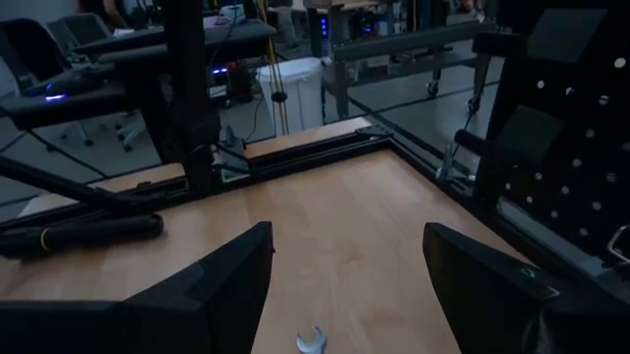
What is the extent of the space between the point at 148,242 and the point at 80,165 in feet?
9.771

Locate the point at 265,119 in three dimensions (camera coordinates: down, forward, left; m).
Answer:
(-0.586, 3.184, 0.521)

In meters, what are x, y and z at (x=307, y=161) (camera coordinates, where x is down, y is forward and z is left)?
(-0.032, 0.617, 0.019)

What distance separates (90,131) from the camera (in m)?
3.585

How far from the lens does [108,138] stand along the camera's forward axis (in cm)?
334.0

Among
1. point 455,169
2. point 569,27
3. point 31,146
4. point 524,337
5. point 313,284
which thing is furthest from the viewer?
point 31,146

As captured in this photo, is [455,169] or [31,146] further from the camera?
[31,146]

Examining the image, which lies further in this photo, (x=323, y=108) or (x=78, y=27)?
(x=78, y=27)

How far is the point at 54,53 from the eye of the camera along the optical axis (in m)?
2.829

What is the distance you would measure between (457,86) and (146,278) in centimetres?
351.2

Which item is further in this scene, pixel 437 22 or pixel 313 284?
pixel 437 22

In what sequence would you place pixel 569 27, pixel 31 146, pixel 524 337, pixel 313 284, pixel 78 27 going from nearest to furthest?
pixel 524 337, pixel 569 27, pixel 313 284, pixel 78 27, pixel 31 146

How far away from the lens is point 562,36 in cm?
29.5

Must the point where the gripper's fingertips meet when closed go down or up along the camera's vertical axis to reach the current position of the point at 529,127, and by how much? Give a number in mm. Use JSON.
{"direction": "up", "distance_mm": 75}

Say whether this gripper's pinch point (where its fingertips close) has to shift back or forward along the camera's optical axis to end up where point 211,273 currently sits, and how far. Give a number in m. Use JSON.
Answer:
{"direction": "back", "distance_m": 0.041}

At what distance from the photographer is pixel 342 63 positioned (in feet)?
7.396

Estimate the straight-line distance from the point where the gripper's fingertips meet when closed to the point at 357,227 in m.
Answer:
0.356

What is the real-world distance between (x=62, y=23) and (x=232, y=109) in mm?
1632

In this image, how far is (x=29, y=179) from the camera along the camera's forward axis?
47.4cm

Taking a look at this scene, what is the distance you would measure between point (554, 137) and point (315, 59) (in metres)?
2.215

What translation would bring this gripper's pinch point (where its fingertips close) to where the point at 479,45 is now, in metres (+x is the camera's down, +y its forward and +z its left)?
(-0.143, 0.189, -0.142)

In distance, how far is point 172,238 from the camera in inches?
19.27

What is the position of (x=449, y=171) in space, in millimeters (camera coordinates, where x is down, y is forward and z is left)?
(-11, 501, -207)

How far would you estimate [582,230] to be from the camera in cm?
32.6

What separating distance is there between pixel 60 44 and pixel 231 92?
1.574 meters

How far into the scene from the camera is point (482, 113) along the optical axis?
2.654 m

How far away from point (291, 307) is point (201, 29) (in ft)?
1.239
